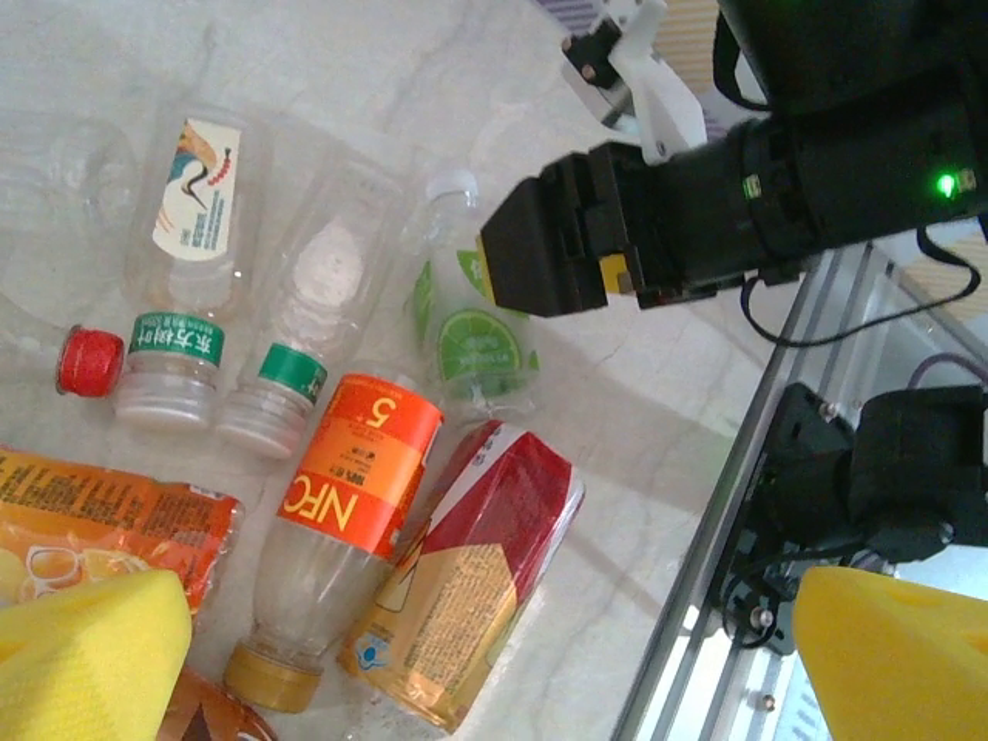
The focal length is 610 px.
> how wide the red-labelled container is? Tell me briefly.
I'd estimate 0.058 m.
> What distance separates the red-labelled container from the camera? Tell me briefly.
Somewhere near 0.277 m.
> What distance is the bird-label bottle from the camera at? Tell me briefly.
That's 0.280 m.
> Estimate how far from the lens the red cap is. Tell me briefly.
The depth is 0.262 m.
> What's the overall length of the red-labelled container? Tell me briefly.
0.134 m end to end.
